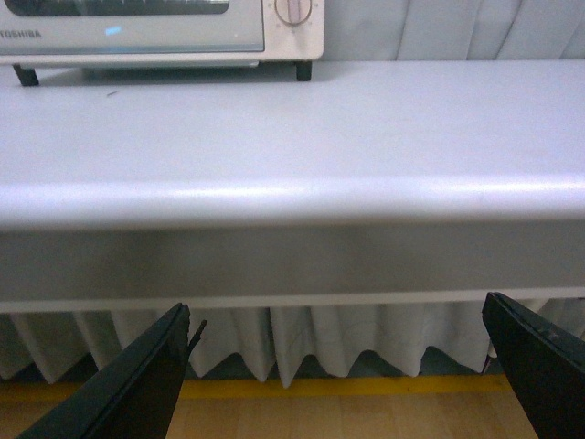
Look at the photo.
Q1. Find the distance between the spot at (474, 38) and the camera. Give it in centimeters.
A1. Close to 54.7 centimeters.

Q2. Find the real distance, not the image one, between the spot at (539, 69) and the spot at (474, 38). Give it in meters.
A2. I'd say 0.105 meters.

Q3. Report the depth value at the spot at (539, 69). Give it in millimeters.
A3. Roughly 535 millimeters.

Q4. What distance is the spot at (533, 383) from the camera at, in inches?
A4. 3.2 inches from the camera.

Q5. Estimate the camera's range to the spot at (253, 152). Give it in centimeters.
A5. 26.3 centimeters or so.

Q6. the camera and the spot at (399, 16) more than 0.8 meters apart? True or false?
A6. false

